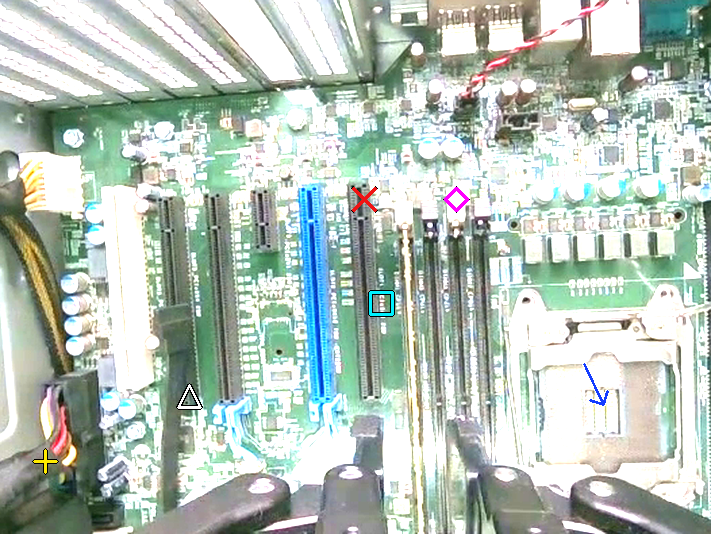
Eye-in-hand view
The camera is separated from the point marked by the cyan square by 229 millimetres.
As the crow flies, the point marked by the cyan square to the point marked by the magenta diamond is 54 millimetres.
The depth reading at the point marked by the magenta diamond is 215 millimetres.
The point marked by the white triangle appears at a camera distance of 238 millimetres.
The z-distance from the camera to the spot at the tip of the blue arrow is 218 millimetres.
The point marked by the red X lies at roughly 220 millimetres from the camera.
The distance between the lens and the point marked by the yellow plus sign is 190 millimetres.
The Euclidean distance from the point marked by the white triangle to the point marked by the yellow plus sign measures 61 millimetres.
